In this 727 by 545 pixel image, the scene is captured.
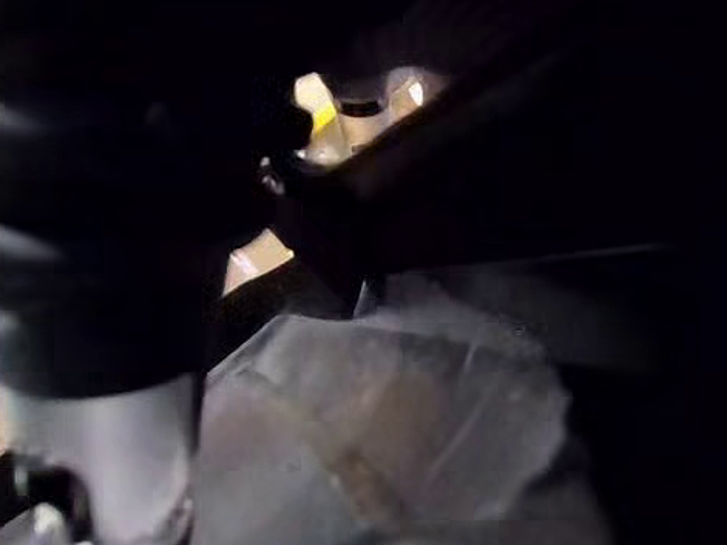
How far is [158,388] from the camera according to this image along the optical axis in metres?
0.07

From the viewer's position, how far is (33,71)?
0.05 m

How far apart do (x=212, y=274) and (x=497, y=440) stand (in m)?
0.07

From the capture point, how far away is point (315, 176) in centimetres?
12.1

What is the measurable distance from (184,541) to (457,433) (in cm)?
6.1

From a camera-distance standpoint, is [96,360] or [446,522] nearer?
[96,360]

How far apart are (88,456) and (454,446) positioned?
72 millimetres

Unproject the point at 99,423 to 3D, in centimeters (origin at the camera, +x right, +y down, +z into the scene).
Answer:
(-3.8, 2.2, 6.9)

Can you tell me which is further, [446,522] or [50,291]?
[446,522]

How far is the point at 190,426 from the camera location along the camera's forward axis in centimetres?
7.9

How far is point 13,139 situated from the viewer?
0.05m

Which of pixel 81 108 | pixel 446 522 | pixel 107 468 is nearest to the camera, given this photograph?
pixel 81 108

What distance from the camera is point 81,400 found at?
6.8 centimetres

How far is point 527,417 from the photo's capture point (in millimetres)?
95

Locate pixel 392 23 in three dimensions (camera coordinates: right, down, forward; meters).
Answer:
(0.005, -0.038, 0.079)

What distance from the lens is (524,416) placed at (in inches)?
3.78

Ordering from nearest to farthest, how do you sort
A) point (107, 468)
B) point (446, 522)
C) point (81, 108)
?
point (81, 108)
point (107, 468)
point (446, 522)

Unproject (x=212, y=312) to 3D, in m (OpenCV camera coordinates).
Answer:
(-0.023, 0.006, 0.075)

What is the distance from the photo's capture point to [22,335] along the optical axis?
0.06m

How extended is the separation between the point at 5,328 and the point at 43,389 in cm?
1.0

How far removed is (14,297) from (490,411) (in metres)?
0.09

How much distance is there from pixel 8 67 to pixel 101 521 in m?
0.06

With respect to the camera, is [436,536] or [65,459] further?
[436,536]
